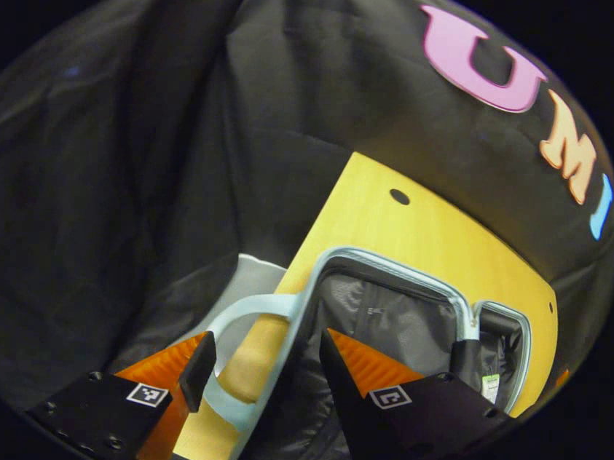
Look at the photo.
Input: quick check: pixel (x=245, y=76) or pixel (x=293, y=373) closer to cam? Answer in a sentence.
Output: That would be pixel (x=293, y=373).
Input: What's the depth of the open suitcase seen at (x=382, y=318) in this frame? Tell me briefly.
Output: About 21.7 centimeters.
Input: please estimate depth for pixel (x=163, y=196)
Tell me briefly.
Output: Looks like 43.7 centimeters.
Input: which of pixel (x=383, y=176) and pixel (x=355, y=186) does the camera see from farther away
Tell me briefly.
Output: Pixel (x=383, y=176), by depth.
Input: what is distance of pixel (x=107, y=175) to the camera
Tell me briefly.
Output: Estimated at 26.7 centimeters.
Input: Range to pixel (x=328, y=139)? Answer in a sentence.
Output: It's 57.9 centimeters away.
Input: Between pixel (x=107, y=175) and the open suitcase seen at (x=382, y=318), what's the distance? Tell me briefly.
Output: 45.5 centimeters
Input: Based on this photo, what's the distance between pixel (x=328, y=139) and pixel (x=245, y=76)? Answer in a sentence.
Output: It's about 29.3 centimeters.
